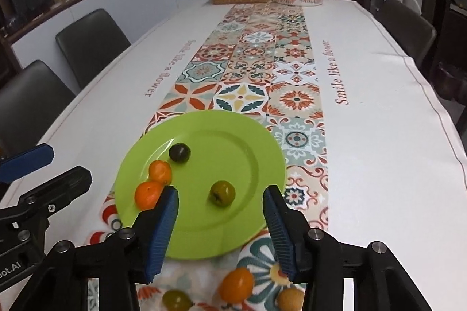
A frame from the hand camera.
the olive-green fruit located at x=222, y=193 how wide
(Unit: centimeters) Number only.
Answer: 2.9
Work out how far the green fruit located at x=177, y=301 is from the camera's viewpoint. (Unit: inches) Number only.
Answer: 6.4
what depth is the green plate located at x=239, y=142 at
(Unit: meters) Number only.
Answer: 0.307
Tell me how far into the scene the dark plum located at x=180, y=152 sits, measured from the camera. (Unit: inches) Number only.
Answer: 11.5
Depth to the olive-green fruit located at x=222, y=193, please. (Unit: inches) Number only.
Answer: 9.3
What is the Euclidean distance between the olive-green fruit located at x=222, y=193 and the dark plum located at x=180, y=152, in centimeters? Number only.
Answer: 8.8
